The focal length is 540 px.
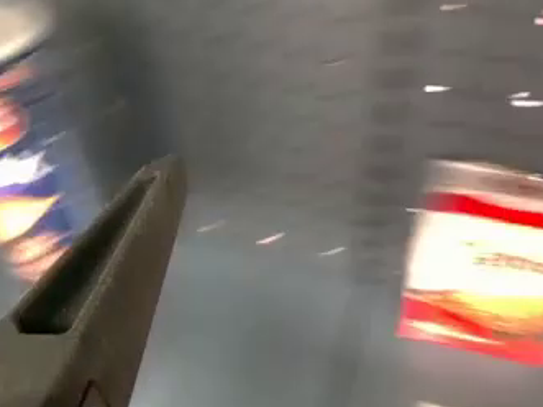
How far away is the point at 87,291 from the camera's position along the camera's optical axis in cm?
9.0

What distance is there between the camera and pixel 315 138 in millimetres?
428

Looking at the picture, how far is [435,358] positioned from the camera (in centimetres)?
42.2

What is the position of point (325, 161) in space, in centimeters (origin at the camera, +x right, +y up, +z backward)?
(4.6, 3.5, -43.9)

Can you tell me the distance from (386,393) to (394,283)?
100 millimetres

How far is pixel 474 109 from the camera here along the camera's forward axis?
0.37 m

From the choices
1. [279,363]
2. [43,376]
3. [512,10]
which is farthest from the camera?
[279,363]

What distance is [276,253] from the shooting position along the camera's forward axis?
0.51m

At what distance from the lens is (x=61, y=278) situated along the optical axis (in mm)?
89

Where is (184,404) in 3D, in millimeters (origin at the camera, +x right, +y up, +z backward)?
(-62, -148, -412)

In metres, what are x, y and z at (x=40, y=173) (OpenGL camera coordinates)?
(-0.153, 0.021, -0.390)

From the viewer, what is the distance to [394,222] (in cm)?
45.0

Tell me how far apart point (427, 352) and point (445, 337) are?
0.070 ft

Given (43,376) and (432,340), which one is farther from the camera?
(432,340)

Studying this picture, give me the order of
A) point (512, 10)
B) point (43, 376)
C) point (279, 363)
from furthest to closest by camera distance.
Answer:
point (279, 363)
point (512, 10)
point (43, 376)

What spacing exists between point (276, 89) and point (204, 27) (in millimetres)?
68

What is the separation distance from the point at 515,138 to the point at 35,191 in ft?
1.13

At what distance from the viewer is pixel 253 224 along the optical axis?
19.87 inches

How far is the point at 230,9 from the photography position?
1.247 feet

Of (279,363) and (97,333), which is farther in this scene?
(279,363)

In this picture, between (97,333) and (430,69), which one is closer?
(97,333)

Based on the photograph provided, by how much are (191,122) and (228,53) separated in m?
0.08

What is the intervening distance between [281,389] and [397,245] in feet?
0.50
